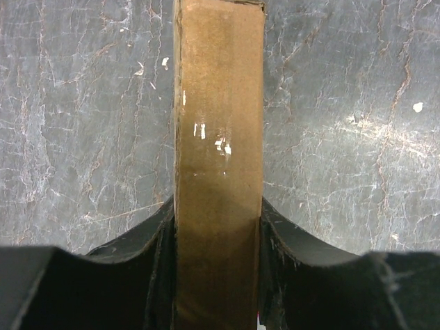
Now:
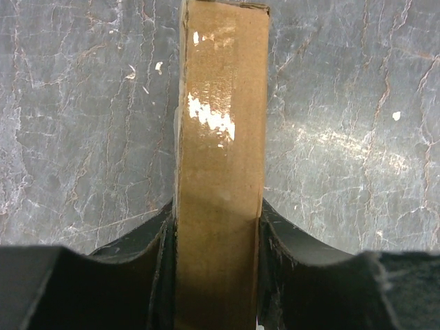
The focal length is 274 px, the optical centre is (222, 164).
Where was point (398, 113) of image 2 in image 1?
[420, 104]
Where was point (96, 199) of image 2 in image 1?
[108, 190]
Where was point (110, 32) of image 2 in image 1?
[121, 30]
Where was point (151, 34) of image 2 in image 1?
[158, 30]
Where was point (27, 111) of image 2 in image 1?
[50, 107]
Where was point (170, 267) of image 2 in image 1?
on the gripper
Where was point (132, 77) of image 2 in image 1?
[140, 73]
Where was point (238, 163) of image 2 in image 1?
moved
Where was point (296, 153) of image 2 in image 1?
[302, 148]
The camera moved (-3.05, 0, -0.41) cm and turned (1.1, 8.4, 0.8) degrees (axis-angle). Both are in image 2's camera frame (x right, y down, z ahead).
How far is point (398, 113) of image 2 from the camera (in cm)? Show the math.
Same point in image 1: (420, 104)
Lens distortion: small
With the camera's turn undone = (420, 104) rotated by (-1.1, -8.4, -0.8) degrees = (363, 112)
Disparity in x = 363 - 398 = -35 px
Pixels from centre = 363 - 222 = 141 px
Depth = (focal length × move right - pixels from centre × move ahead) / disparity = (274 × (-3.05) - 141 × (-0.41)) / (-35) = (-835.7 - (-57.81)) / (-35) = -777.89 / (-35) = 22.2 cm
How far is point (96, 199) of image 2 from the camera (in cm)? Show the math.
Same point in image 1: (108, 190)
Lens distortion: small
With the camera's turn undone = (108, 190) rotated by (-1.1, -8.4, -0.8) degrees = (58, 200)
Disparity in x = 58 - 96 = -38 px
Pixels from centre = 58 - 222 = -164 px
Depth = (focal length × move right - pixels from centre × move ahead) / disparity = (274 × (-3.05) - (-164) × (-0.41)) / (-38) = (-835.7 - 67.24) / (-38) = -902.94 / (-38) = 23.8 cm
